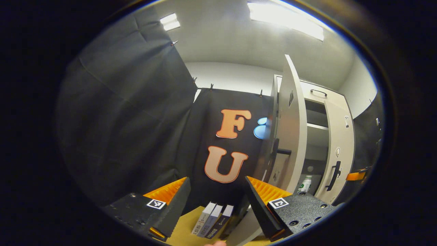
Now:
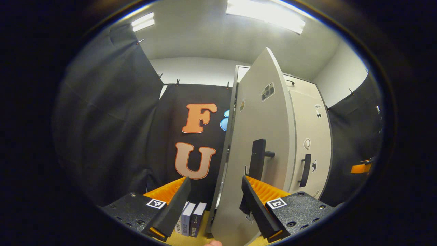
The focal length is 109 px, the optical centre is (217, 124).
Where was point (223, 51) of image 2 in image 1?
[253, 58]
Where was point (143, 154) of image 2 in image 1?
[174, 154]
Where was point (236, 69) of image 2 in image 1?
[275, 78]
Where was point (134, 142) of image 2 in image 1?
[166, 142]
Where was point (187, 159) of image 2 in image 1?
[218, 162]
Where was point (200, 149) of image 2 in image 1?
[233, 154]
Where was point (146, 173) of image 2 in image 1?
[173, 172]
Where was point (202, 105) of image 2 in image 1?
[237, 111]
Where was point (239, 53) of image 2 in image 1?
[269, 60]
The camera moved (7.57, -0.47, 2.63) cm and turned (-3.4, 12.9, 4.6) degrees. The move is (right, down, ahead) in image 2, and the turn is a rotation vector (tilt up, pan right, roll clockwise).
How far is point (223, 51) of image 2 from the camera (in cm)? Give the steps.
In image 1: (253, 58)
Lens distortion: too large to triangulate
Estimated depth: about 152.7 cm
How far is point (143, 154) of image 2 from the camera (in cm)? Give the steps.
In image 1: (174, 154)
Lens distortion: too large to triangulate
Estimated depth: about 64.9 cm
